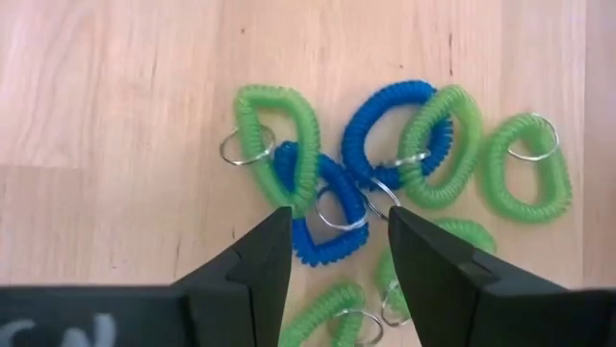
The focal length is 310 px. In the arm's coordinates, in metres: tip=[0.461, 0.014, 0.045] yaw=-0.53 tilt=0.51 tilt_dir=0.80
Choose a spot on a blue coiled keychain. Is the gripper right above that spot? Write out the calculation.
Blue coiled keychain: at (323, 253)
Going straight down, the gripper lands at: (322, 225)
Gap right in the picture ≈ 0.000 m
Gap up in the picture ≈ -0.013 m
Picture right, in the arm's axes = (cos(yaw), sin(yaw)) = (cos(-0.53), sin(-0.53)) = (0.863, -0.506)
Picture up, in the arm's axes = (-sin(yaw), cos(yaw)) = (0.506, 0.863)
Move = gap right × picture right + gap up × picture up = 0.000 × (0.863, -0.506) + (-0.013) × (0.506, 0.863) = (-0.007, -0.011) m
New position = tip + move = (0.461, 0.014) + (-0.007, -0.011) = (0.454, 0.003) m
Distance to move = √((-0.007)² + (-0.011)²) = 0.013 m
Lined up (within 0.02 m)? 0.013 < 0.02, so yes
